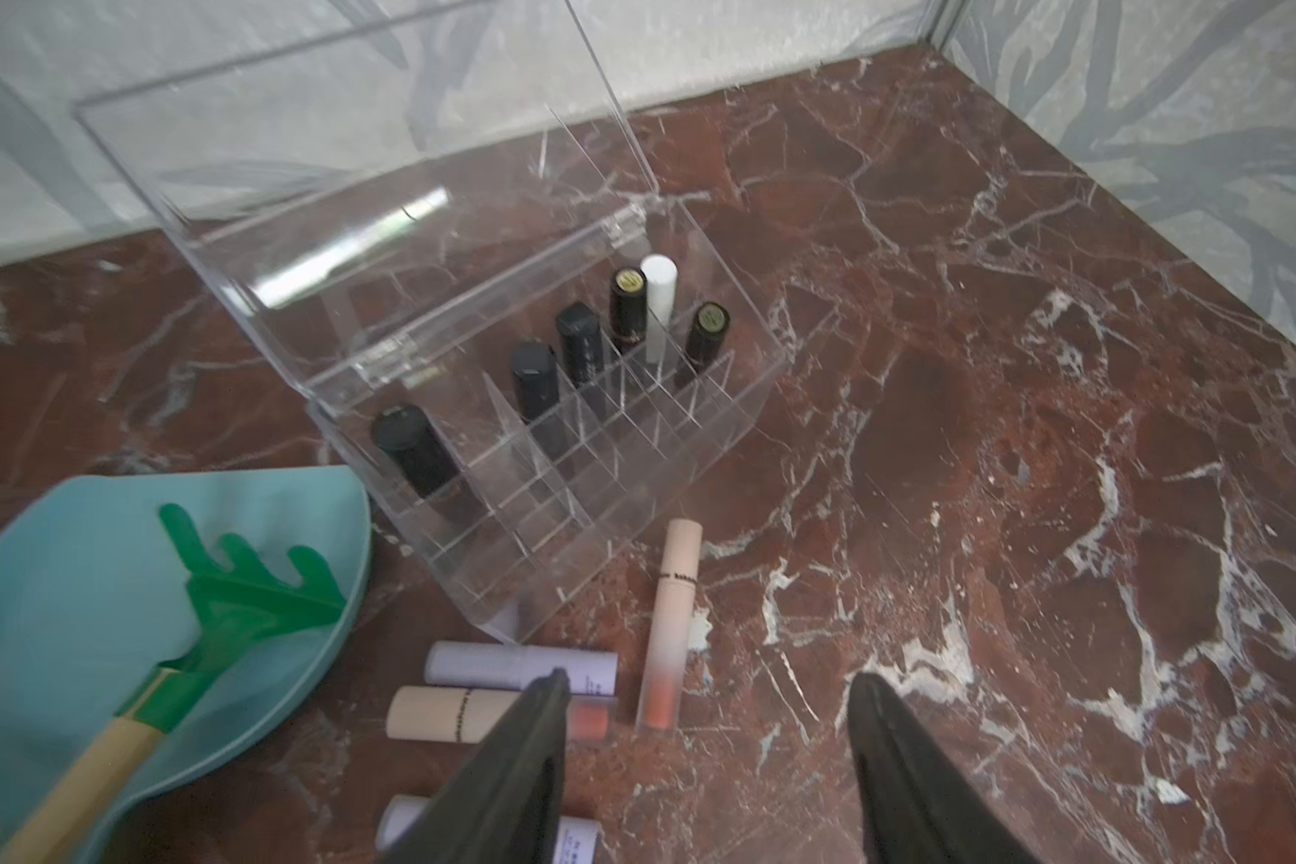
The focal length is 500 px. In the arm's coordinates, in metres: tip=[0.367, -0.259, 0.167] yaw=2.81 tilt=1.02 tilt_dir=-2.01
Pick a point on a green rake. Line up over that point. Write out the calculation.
Green rake: pixel (246, 592)
Going straight down, the gripper lands at: (652, 722)
Offset right in the picture ≈ -0.178 m
Offset up in the picture ≈ 0.046 m
Picture right, in the arm's axes = (cos(yaw), sin(yaw)) = (cos(2.81), sin(2.81)) = (-0.946, 0.326)
Picture up, in the arm's axes = (-sin(yaw), cos(yaw)) = (-0.326, -0.946)
Move = offset right · picture right + offset up · picture up = -0.178 · (-0.946, 0.326) + 0.046 · (-0.326, -0.946) = (0.153, -0.102) m
Goal = tip + move = (0.367, -0.259) + (0.153, -0.102) = (0.520, -0.361) m
Length of the move = √(0.153² + (-0.102)²) = 0.184 m
Lined up before the move (within 0.02 m)? 0.184 ≥ 0.02, so no
